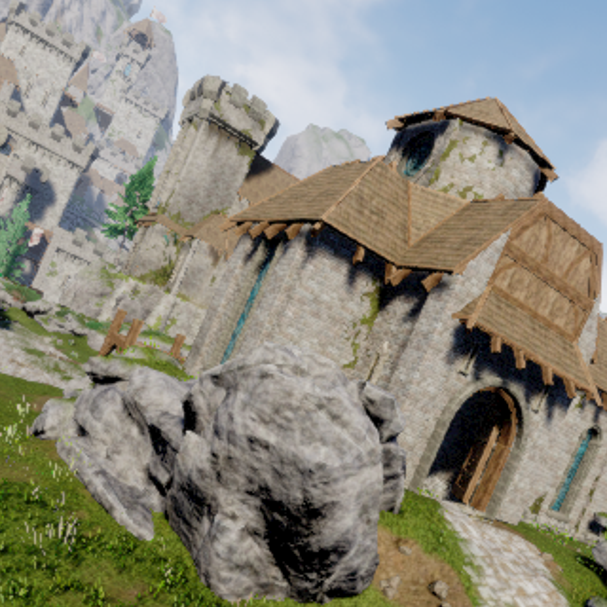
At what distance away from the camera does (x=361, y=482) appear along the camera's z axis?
11.4 m

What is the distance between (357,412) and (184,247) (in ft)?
160

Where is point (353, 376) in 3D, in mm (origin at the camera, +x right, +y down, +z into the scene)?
(1559, 2338, 19029)

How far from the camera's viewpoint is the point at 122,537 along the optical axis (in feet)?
43.9

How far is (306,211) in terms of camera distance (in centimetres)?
1893

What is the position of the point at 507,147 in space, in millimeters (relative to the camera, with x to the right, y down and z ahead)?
(6869, -5210, 21503)

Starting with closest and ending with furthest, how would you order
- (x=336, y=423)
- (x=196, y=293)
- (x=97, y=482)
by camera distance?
(x=336, y=423) < (x=97, y=482) < (x=196, y=293)

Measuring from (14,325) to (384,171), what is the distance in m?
34.5

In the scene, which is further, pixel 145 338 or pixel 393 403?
pixel 145 338

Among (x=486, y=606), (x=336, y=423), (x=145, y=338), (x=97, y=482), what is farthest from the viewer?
(x=145, y=338)

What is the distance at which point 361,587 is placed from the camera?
40.8 ft

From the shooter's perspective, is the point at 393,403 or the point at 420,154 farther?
the point at 420,154

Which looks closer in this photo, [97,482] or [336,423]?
[336,423]

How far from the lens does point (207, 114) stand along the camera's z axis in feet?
191

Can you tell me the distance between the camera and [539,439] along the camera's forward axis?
19194 mm

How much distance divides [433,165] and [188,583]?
15598 mm

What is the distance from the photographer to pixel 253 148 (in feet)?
201

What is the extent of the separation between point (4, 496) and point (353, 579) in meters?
8.56

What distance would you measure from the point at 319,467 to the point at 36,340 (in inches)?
1473

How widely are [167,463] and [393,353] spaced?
726 centimetres

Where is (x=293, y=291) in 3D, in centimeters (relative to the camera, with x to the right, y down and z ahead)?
(-33, -32, 1802)

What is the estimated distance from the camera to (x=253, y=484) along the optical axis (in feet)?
39.8

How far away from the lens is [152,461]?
50.6ft
